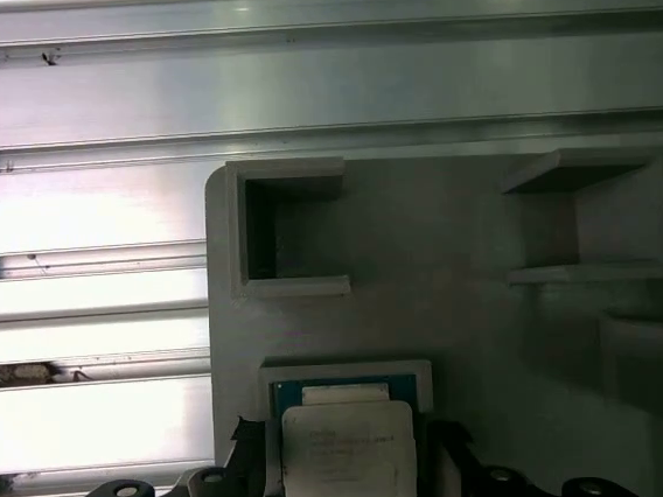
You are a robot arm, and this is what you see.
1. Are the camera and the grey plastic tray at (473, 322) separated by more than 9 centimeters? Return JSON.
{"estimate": true}
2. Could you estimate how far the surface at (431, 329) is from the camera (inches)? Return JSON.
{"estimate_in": 6.5}
